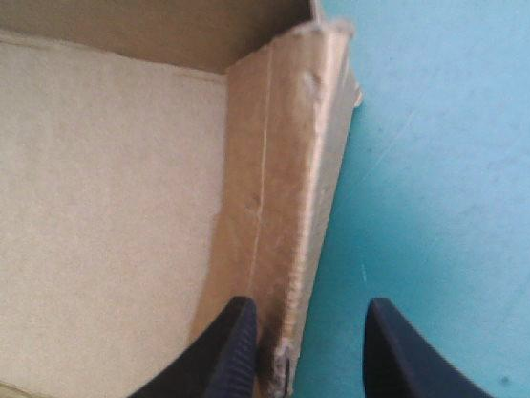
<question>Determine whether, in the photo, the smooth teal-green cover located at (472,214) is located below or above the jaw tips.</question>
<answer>Above</answer>
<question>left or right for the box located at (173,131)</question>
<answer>Left</answer>
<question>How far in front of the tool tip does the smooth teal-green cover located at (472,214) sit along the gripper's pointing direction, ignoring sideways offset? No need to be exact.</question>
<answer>Approx. 9 cm</answer>
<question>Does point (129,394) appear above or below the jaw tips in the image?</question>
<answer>Below</answer>
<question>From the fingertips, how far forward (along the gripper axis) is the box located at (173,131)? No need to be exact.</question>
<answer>Approx. 12 cm</answer>
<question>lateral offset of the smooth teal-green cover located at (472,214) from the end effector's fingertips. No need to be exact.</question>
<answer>7 cm to the right</answer>
